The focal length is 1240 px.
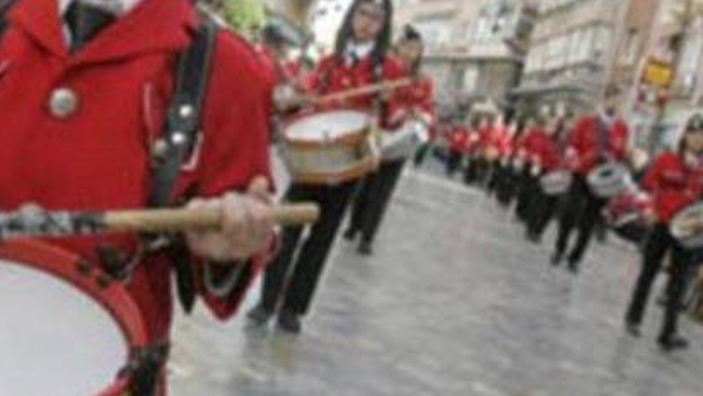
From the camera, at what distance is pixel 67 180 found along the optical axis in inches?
76.5

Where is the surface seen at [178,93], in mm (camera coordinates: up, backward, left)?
(171, -2013, 282)

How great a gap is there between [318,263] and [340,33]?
5.87 feet

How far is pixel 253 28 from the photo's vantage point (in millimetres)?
43098

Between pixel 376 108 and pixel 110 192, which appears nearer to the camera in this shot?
pixel 110 192

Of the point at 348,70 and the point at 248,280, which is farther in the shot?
the point at 348,70

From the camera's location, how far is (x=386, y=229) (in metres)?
14.9

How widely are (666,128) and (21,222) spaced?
133 feet

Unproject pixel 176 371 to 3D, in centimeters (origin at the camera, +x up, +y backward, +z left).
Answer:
(-78, -557, 78)

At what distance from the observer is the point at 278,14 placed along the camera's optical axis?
55484 millimetres

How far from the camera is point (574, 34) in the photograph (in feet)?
198

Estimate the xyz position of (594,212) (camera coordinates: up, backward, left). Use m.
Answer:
(-0.16, -15.30, -2.89)

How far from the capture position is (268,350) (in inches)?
255

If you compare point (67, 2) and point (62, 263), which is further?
point (67, 2)

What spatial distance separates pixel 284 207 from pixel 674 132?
1582 inches

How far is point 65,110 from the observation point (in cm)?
195

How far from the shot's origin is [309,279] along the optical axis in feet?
23.0

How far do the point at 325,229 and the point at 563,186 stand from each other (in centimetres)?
1061

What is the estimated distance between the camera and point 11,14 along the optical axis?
2060 millimetres

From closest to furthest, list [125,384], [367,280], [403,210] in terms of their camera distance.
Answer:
[125,384]
[367,280]
[403,210]

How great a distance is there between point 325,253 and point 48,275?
17.1 ft

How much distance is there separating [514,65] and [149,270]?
75.3m

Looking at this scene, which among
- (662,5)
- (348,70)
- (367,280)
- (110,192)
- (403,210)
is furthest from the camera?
(662,5)
